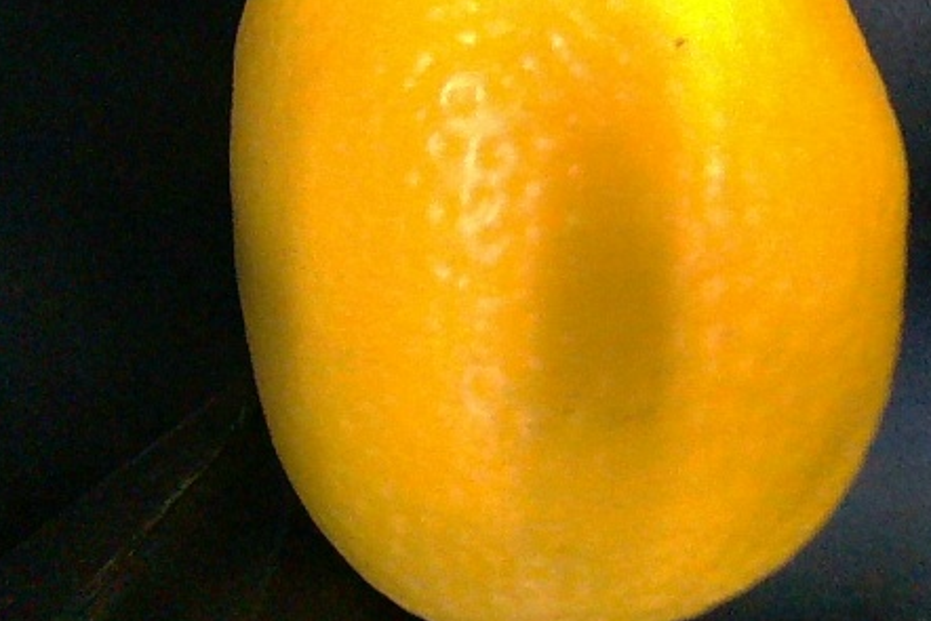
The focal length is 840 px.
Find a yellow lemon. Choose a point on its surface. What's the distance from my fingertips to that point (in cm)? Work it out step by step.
Where the fingertips would meet: at (648, 384), depth ≈ 10.0 cm
Yellow lemon: at (569, 179), depth ≈ 6.0 cm
Ahead = object depth − fingertip depth = 6.0 − 10.0 = -4.0 cm
Right of the fingertips ≈ -0.9 cm
Down from the fingertips ≈ -2.4 cm
Total distance = √(ahead² + right² + down²) = √((-4.0)² + (-0.9)² + (-2.4)²) = 4.8 cm
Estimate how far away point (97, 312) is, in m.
0.13
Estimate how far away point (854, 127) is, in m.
0.07
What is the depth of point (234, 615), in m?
0.08
